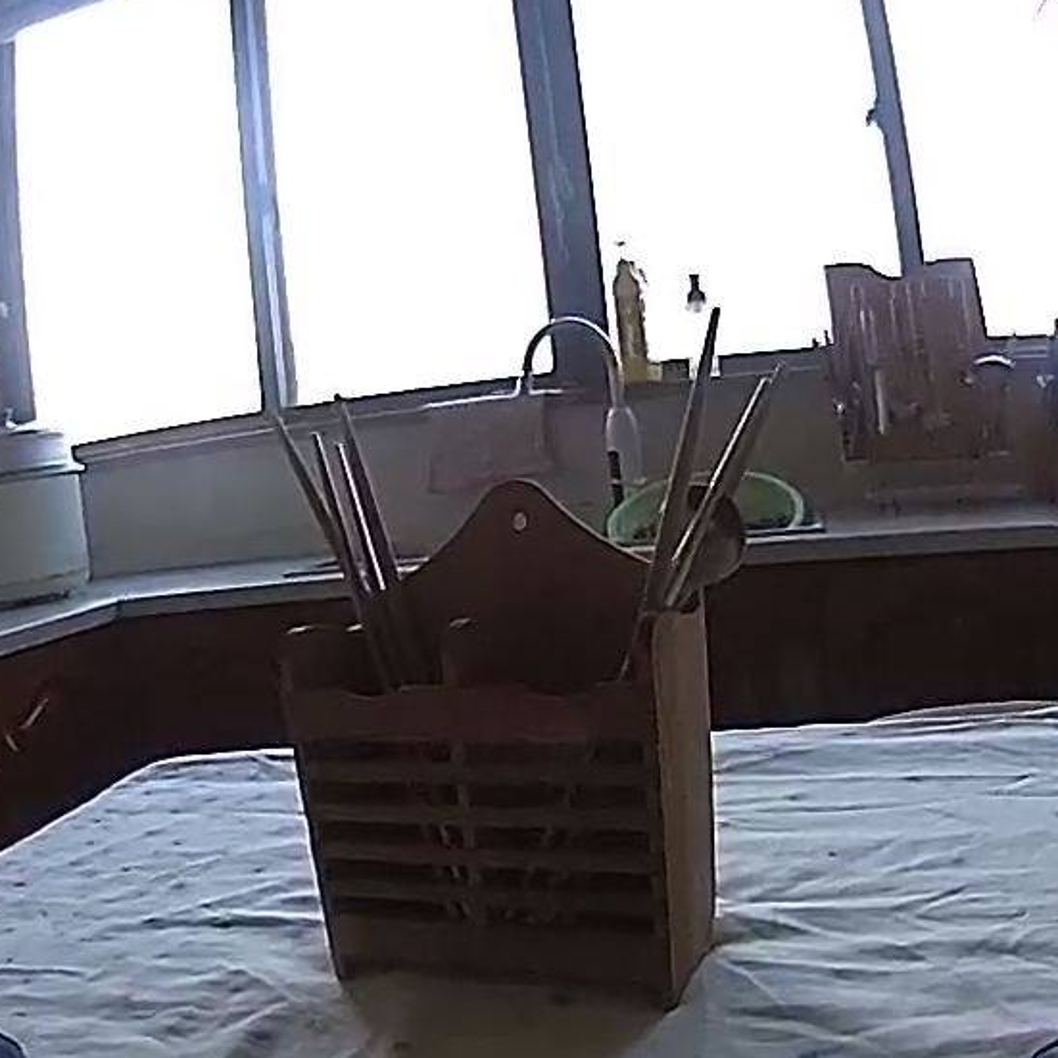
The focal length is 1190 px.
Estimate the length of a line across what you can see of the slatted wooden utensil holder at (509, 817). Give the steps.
True span ≈ 18.9 cm
Opposite edges: (486, 497), (507, 978)
Span in the image = √((507 - 486)² + (978 - 497)²) = 481 px
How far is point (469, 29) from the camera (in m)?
2.220
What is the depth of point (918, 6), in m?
1.990
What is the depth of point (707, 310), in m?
2.093
